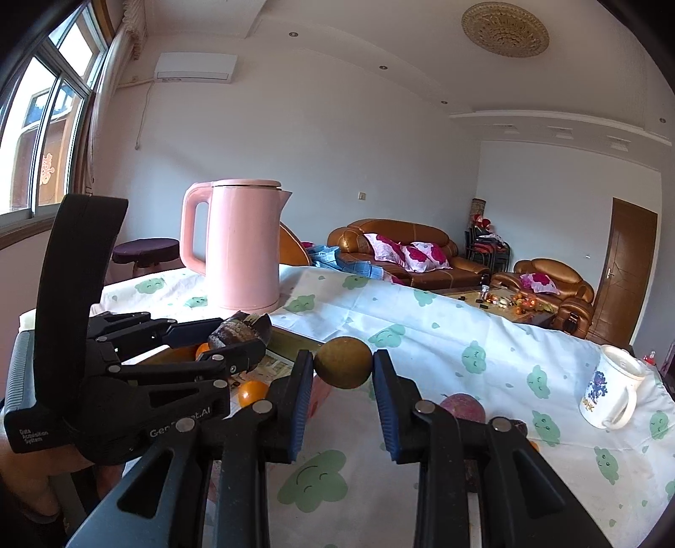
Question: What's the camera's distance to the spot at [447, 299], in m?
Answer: The camera is 0.44 m from the spot at [447, 299].

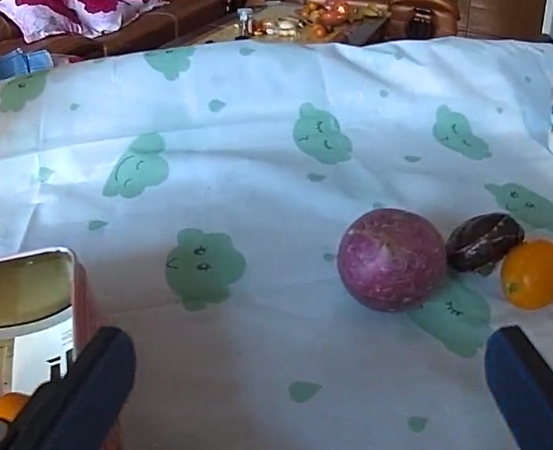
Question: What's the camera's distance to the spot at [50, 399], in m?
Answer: The camera is 0.08 m from the spot at [50, 399].

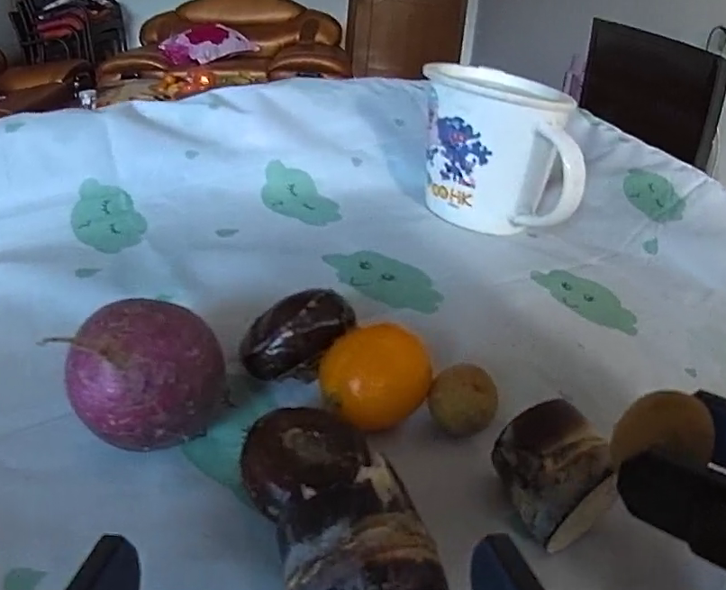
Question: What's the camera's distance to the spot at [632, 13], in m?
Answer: The camera is 1.98 m from the spot at [632, 13].

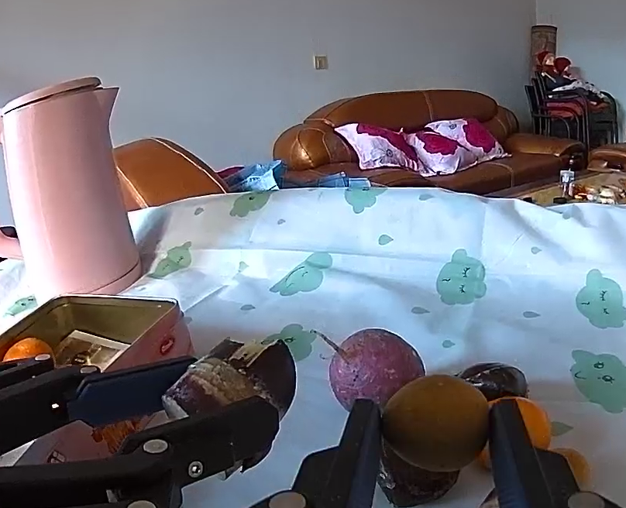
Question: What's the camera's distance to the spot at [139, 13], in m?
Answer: The camera is 2.29 m from the spot at [139, 13].

